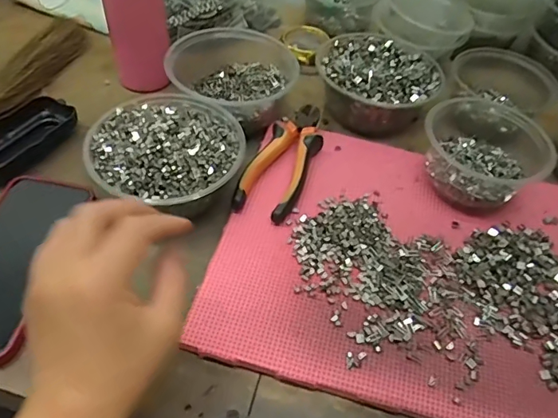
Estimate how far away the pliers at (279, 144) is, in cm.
46.3
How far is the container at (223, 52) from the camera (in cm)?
52.3
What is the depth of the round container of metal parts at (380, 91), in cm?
54.1
